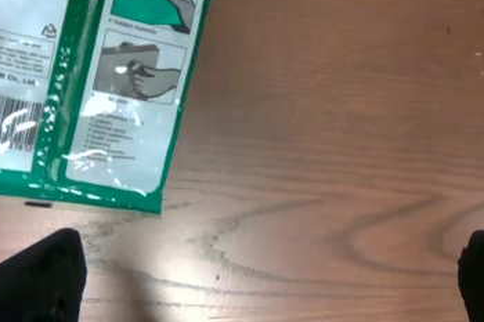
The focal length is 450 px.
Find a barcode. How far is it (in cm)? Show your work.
Pixel: (6, 116)
Edge pixels: (0, 145), (10, 97)
Size in the image = √((10 − 0)² + (145 − 97)²) = 49 px
Real size ≈ 3.1 cm
Distance from the camera = focal length × real size / size in the image = 450 × 3.1 / 49 = 28.5 cm
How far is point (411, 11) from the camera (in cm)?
35.0
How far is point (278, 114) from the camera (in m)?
0.334
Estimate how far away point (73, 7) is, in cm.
26.5
